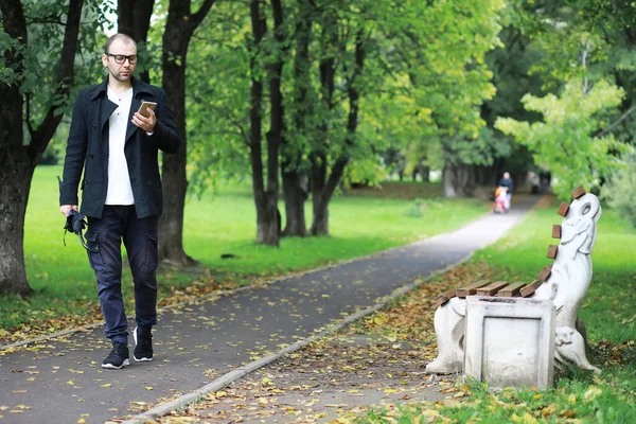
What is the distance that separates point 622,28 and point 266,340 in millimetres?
11608

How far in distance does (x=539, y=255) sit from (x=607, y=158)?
13940mm

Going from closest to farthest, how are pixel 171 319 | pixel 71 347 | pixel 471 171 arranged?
1. pixel 71 347
2. pixel 171 319
3. pixel 471 171

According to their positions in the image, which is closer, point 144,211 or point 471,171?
point 144,211

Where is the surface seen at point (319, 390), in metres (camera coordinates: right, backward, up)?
(0.01, -7.11, -1.29)

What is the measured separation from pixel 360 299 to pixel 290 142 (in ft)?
33.8

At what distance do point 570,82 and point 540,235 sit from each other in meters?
6.46

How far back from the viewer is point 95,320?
10.8m

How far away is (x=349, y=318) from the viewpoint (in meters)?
11.8

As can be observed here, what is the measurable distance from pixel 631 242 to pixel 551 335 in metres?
22.7

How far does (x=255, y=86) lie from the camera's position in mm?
23125

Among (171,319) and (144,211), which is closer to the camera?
(144,211)

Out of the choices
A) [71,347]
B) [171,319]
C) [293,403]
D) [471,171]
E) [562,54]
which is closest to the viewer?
[293,403]

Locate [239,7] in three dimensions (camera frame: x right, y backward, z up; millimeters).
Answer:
(-1938, -24156, 5007)

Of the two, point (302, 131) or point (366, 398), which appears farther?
point (302, 131)

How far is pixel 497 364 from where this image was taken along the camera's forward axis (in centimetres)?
682

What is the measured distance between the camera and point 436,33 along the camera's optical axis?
24.1 m

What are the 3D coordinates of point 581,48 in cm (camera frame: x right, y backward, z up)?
(576, -2152, 358)

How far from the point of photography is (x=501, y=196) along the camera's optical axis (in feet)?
152

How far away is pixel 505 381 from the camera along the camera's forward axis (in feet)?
22.4

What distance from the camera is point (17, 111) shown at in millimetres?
11672

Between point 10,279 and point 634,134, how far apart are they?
37.4m

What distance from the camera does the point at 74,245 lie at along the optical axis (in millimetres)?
22781
